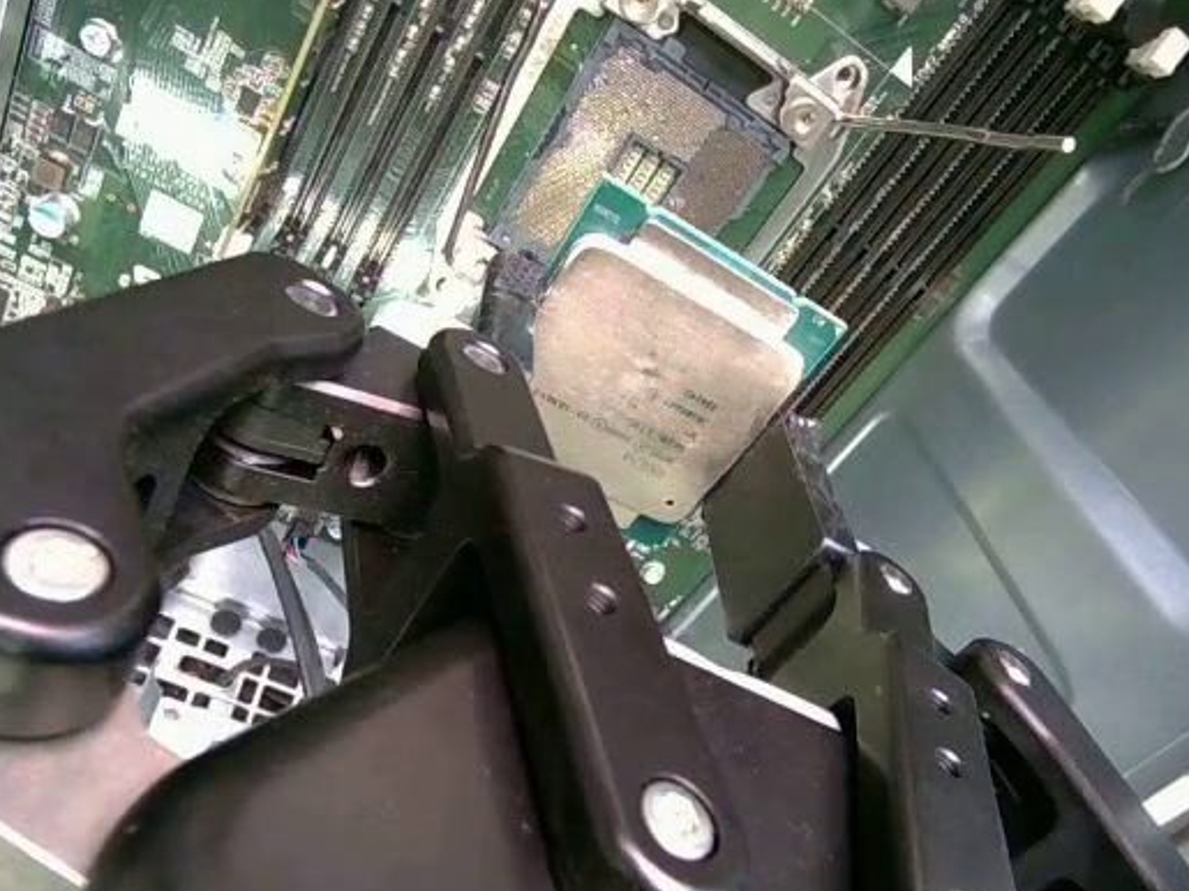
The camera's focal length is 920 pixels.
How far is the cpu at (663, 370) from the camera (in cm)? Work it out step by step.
Real size ≈ 4.4 cm
Endpoints: (540, 293), (759, 431)
Size in the image = √((759 - 540)² + (431 - 293)²) = 259 px
Depth = focal length · real size / size in the image = 920 · 4.4 / 259 = 15.6 cm
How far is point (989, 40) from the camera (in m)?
0.206
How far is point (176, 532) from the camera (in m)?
0.095
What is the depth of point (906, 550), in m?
0.228
